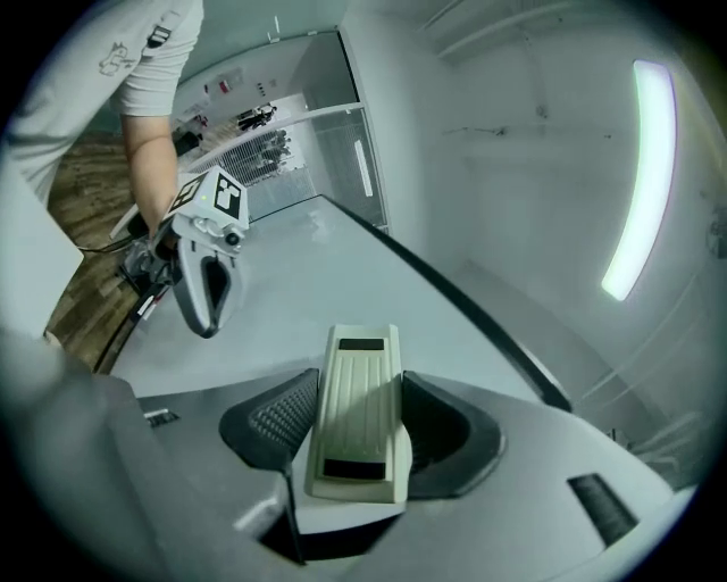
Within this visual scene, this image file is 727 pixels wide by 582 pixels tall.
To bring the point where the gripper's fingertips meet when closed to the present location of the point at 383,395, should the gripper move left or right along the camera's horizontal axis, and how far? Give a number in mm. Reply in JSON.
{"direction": "right", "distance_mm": 18}

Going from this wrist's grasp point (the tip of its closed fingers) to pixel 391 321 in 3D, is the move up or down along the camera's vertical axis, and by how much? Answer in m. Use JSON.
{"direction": "up", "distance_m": 0.022}

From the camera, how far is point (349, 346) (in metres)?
0.107

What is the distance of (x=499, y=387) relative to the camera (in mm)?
97

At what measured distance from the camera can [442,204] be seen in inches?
76.78

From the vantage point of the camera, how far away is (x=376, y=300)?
0.637 ft

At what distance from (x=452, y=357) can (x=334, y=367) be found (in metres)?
0.094

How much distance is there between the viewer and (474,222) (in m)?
2.073

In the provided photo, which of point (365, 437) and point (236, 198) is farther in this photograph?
point (236, 198)

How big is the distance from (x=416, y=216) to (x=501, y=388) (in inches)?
85.87

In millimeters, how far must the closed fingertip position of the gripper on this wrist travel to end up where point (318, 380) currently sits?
23

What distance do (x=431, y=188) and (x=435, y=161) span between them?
0.316m

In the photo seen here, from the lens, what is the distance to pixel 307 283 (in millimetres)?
252

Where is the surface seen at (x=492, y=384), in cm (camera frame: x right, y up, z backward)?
(9.5, -7.0, -10.0)

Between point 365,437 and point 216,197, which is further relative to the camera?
point 216,197

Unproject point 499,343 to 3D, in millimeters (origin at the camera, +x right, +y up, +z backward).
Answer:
(114, -46, -120)

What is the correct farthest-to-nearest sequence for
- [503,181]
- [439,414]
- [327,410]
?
[503,181], [327,410], [439,414]

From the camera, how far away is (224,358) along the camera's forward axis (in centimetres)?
17.3

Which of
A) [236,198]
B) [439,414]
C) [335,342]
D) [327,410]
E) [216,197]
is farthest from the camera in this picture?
[236,198]

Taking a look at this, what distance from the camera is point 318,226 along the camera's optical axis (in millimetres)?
458

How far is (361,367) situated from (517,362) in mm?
124

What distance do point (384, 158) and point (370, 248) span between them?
1784mm

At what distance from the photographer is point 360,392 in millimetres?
91

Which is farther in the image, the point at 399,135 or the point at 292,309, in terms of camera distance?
the point at 399,135

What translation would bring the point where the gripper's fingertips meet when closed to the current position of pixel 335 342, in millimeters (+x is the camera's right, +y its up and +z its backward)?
(-12, 18, -3)

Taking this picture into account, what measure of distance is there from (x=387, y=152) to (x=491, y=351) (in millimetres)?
2011

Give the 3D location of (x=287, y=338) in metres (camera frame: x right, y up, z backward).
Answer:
(-0.086, -0.055, -0.181)
